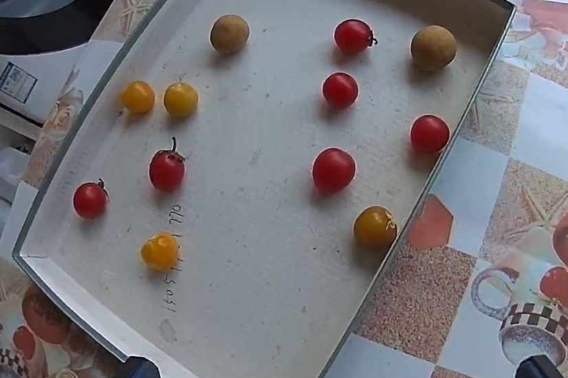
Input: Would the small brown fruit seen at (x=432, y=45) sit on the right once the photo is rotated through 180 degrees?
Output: no
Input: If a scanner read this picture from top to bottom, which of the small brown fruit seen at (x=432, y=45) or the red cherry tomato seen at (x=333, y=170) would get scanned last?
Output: the red cherry tomato
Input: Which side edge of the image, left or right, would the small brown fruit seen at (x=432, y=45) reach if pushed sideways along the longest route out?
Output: left
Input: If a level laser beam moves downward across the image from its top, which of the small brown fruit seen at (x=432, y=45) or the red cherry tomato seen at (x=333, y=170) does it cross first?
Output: the small brown fruit
